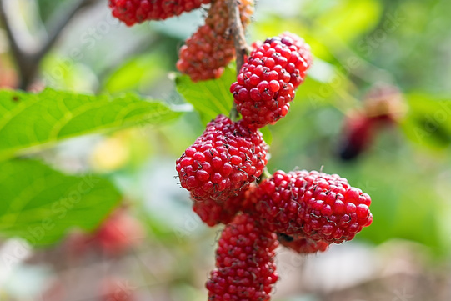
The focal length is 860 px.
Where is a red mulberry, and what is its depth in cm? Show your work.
Location: (310, 205)
Edges: (248, 198), (370, 213)
Size in pixels = √((370 − 248)² + (213 − 198)²) = 123 px
Physical size ≈ 2.4 cm
Depth = focal length × physical size ÷ size in pixels = 860 × 2.4 ÷ 123 = 16.8 cm
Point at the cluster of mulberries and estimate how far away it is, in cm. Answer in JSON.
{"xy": [238, 142], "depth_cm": 16.5}
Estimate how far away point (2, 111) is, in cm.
20.5
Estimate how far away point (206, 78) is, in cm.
18.3
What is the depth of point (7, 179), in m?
0.236
